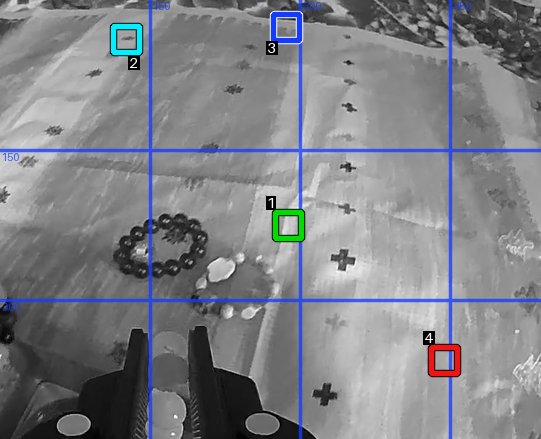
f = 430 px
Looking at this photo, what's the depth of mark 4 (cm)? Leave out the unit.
29.5

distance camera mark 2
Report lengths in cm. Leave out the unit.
58.7

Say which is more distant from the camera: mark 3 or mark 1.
mark 3

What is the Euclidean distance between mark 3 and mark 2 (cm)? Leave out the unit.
25.4

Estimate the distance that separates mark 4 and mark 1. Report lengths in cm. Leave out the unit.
17.0

